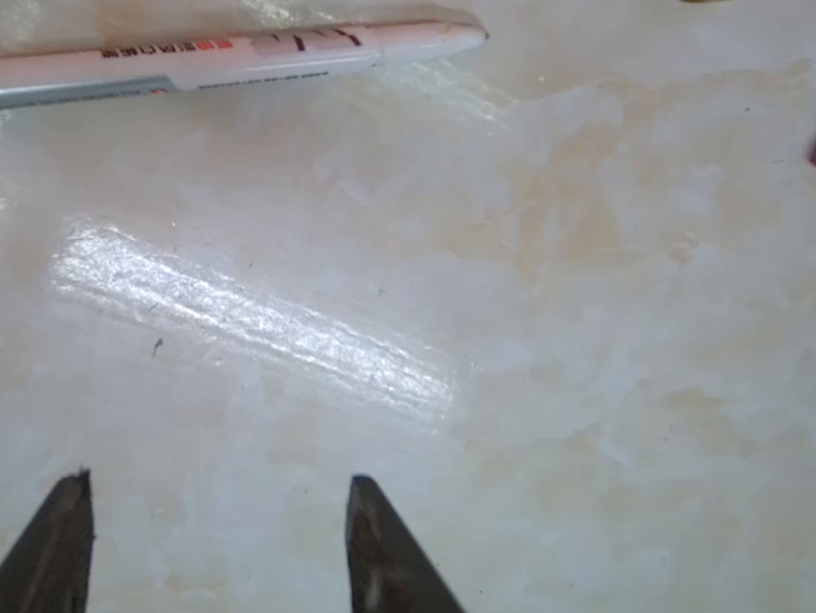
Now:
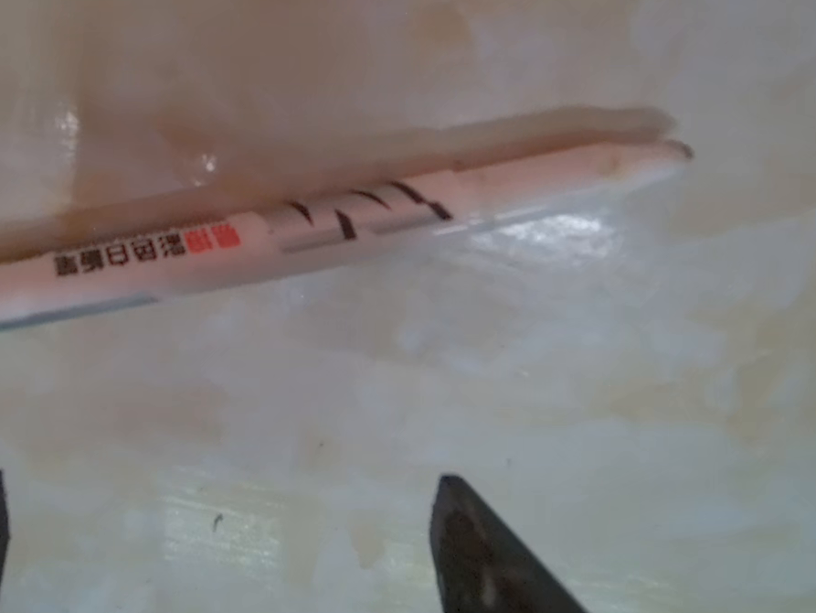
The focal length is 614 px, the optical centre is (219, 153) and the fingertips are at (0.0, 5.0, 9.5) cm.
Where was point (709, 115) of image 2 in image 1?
[497, 20]
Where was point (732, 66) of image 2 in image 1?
out of view
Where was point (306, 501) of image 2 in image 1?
[231, 325]
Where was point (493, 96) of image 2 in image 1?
out of view
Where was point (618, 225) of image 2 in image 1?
[451, 86]
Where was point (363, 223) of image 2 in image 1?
[310, 43]
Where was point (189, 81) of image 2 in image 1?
out of view
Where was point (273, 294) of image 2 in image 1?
[239, 110]
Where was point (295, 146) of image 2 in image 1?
out of view
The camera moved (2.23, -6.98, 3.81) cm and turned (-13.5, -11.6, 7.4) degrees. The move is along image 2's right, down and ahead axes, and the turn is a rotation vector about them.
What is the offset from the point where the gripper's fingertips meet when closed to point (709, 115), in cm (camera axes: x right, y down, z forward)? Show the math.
Match in image 1: (497, 20)
Lens distortion: small
Corrected for the turn = (497, 20) rotated by (13.5, 11.6, -7.4) degrees = (668, -227)
Parallax in y = -227 - 115 = -342 px
Pixels from centre = -227 - 153 = -380 px
Depth = (focal length · move down - pixels from centre · move ahead) / parallax = (614 · (-6.98) - (-380) · 3.81) / (-342) = (-4285.72 - (-1447.8)) / (-342) = -2837.92 / (-342) = 8.3 cm
Right of the camera = (x - centre x) · depth / focal length = (709 - 219) · 8.3 / 614 = 6.6 cm
Down from the camera = (y - centre y) · depth / focal length = (115 - 153) · 8.3 / 614 = -0.5 cm
From the fingertips = (right, down, depth) - fingertips = (6.6, -0.5, 8.3) - (0.0, 5.0, 9.5) = (6.6, -5.5, -1.2) cm
Is that point where the fingertips would close? no
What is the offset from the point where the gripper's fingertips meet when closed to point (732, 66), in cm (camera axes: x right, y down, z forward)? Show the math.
Match in image 1: out of view, so can't triangulate
Estimated depth ≈ 8.3 cm
Right of the camera = (x - centre x) · depth / focal length = (732 - 219) · 8.3 / 614 = 6.9 cm
Down from the camera = (y - centre y) · depth / focal length = (66 - 153) · 8.3 / 614 = -1.2 cm
From the fingertips = (right, down, depth) - fingertips = (6.9, -1.2, 8.3) - (0.0, 5.0, 9.5) = (6.9, -6.2, -1.2) cm
Is that point where the fingertips would close? no
